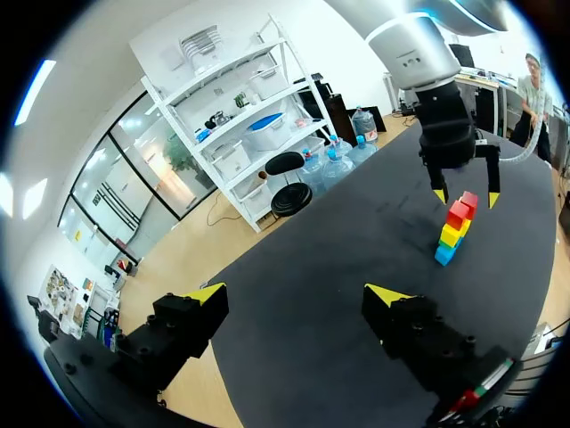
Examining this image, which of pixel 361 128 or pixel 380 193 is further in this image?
pixel 361 128

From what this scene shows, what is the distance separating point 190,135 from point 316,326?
64.65 inches

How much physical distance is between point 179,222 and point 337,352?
11.573ft

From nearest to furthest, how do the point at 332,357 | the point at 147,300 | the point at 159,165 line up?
the point at 332,357, the point at 147,300, the point at 159,165

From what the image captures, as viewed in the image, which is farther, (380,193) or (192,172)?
(192,172)

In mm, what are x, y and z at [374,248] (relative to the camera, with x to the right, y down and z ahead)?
(170, 64, 366)

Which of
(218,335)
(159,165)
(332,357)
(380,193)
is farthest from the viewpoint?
(159,165)

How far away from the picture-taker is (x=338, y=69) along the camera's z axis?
1723mm

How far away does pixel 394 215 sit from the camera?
0.393 metres

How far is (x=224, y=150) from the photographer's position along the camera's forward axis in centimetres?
136.6

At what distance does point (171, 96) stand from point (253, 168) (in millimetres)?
911

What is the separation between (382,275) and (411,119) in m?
2.759

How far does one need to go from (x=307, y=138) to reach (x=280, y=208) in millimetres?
1009

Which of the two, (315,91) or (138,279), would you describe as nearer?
(315,91)

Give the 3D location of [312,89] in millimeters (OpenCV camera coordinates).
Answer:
(159, -1119, 1355)

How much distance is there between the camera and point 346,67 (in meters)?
1.729

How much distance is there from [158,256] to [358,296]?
333.0 centimetres

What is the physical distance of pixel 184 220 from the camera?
2943 millimetres

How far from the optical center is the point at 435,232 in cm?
31.3

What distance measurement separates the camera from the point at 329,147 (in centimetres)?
152.4

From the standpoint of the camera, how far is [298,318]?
33.3 centimetres

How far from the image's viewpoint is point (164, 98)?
115.1 cm

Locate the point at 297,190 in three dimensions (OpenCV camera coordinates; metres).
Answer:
(0.029, -0.200, 1.349)
